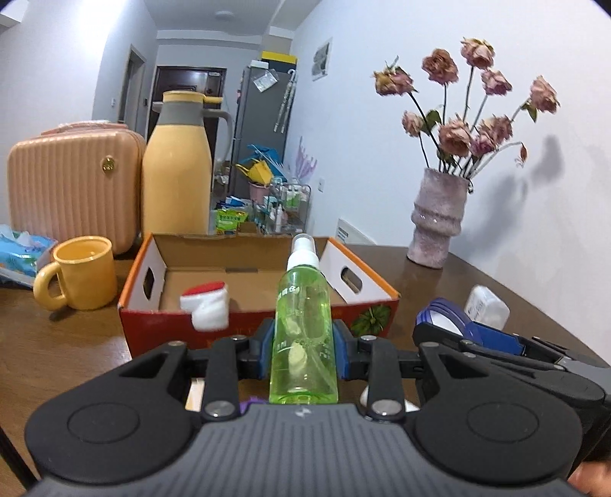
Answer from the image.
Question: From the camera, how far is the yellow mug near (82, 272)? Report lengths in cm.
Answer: 29.2

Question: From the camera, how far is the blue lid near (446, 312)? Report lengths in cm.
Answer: 21.8

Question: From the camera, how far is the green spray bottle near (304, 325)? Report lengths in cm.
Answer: 13.1

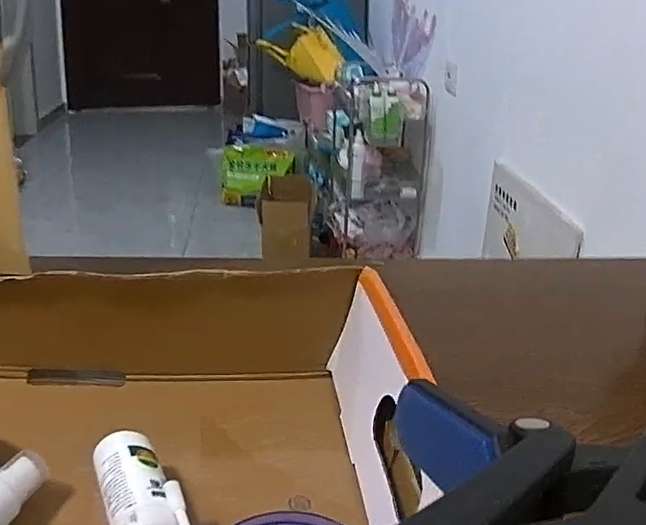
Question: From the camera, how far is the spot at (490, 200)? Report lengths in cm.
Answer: 144.5

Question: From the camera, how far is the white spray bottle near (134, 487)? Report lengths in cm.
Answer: 23.3

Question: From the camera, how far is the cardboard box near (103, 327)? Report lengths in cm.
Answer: 32.9

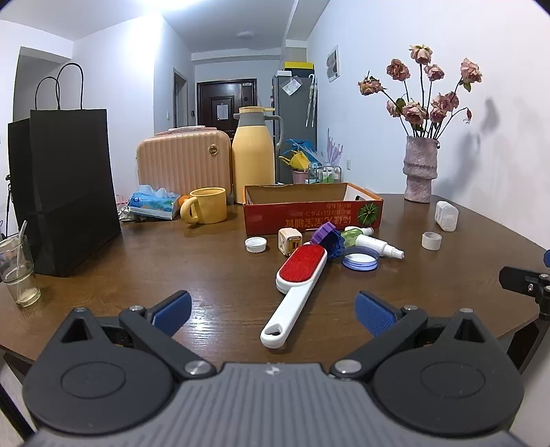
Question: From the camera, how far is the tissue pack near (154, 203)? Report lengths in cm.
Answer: 65.9

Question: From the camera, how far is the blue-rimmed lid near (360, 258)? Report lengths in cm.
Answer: 44.8

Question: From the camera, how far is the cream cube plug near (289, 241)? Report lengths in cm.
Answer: 45.8

